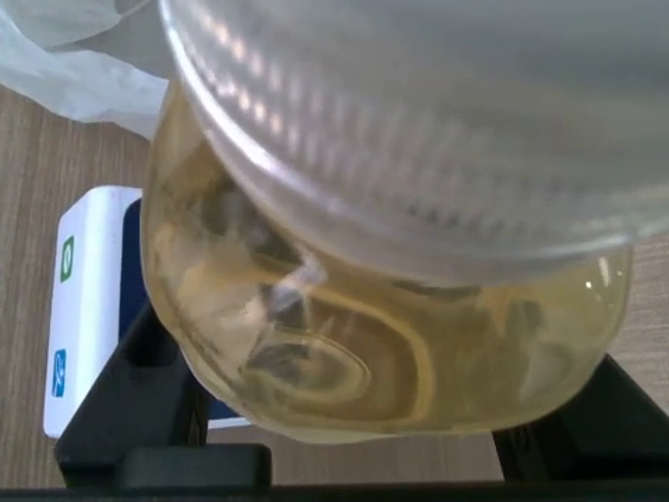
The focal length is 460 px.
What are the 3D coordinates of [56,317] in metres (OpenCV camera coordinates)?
(-0.109, 0.026, 0.169)

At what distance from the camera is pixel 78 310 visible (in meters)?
0.15

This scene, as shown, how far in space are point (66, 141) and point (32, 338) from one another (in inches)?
3.61

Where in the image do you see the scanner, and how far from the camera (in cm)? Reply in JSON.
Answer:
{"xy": [94, 328], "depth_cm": 14.5}

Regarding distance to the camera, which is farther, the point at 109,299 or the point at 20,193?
the point at 20,193

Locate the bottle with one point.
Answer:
(379, 307)

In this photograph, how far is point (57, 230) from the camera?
7.63 inches

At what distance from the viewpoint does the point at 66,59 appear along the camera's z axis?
5.93 inches

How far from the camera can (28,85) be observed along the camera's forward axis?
0.16m

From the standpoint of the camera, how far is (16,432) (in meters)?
0.17

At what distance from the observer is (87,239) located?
0.15m

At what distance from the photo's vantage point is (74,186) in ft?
0.66

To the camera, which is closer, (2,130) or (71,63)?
(71,63)

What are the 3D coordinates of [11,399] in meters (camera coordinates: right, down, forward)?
(-0.128, 0.059, 0.169)

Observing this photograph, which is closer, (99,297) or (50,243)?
(99,297)

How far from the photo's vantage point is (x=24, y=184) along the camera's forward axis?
0.619ft

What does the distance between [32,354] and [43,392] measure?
0.64 inches

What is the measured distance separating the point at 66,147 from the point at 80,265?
0.267ft
